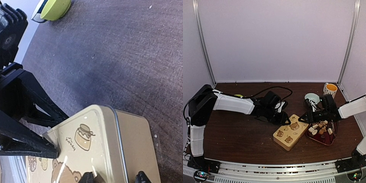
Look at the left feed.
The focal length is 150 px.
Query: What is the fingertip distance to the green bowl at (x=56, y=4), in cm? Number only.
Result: 39.8
